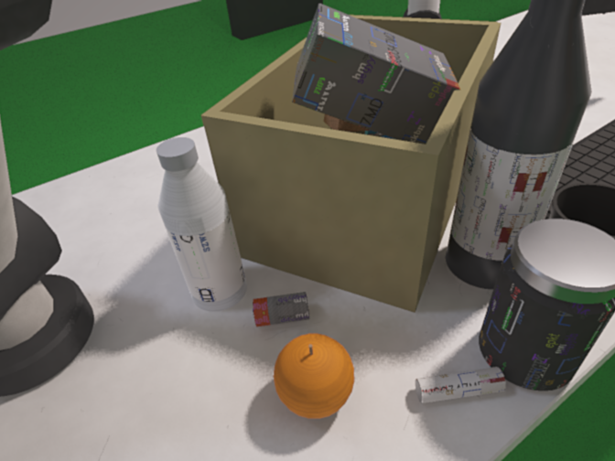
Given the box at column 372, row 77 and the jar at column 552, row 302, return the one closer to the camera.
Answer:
the jar
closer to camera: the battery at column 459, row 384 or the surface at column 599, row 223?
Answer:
the battery at column 459, row 384
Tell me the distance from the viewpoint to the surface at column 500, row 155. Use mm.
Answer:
330 mm
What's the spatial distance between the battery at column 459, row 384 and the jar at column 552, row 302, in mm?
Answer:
97 mm
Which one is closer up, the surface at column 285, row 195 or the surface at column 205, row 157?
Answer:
the surface at column 285, row 195
